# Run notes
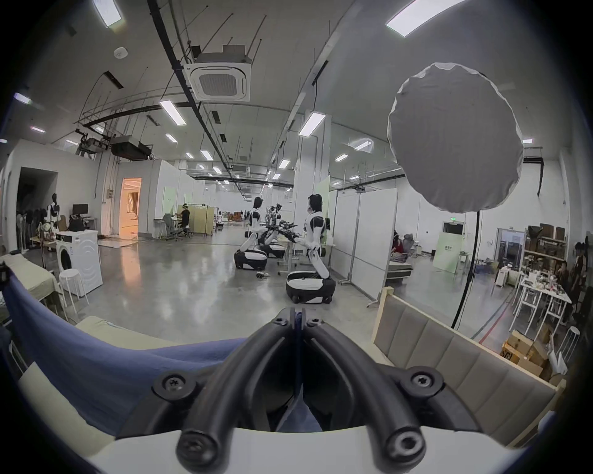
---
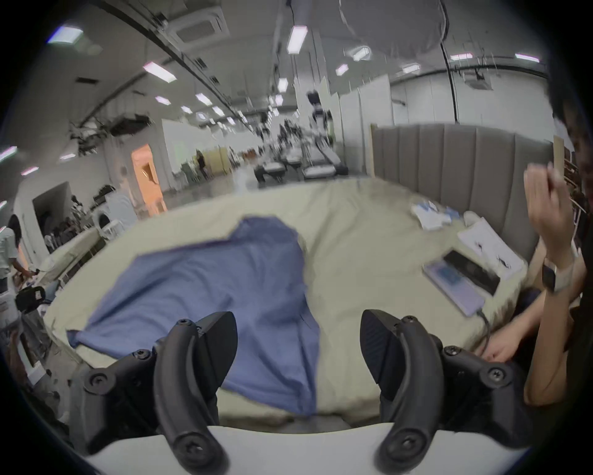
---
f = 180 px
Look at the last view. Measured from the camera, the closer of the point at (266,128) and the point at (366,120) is the point at (366,120).
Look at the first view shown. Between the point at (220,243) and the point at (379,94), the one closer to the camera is the point at (379,94).
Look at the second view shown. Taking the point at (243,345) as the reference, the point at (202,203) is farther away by eighty-four centimetres.
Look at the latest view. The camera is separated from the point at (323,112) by two hundred eight centimetres.
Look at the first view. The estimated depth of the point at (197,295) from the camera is two hundred twenty-six centimetres.
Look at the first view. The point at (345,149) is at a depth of seven hundred eighty-one centimetres.
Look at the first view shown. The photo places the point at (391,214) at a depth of two hundred thirty-one centimetres.
